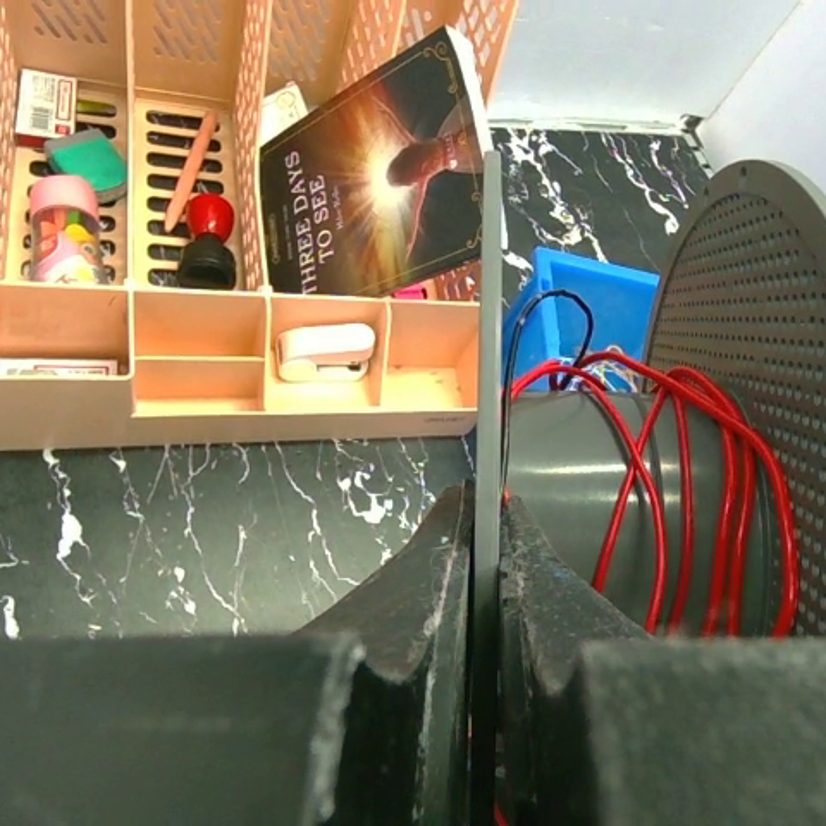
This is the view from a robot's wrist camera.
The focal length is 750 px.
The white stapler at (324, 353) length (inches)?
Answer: 2.6 inches.
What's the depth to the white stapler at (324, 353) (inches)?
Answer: 20.1 inches.
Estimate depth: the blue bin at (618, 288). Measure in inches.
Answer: 23.1 inches.
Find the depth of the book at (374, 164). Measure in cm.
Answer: 50.5 centimeters.
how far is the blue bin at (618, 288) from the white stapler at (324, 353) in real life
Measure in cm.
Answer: 23.5 centimeters.
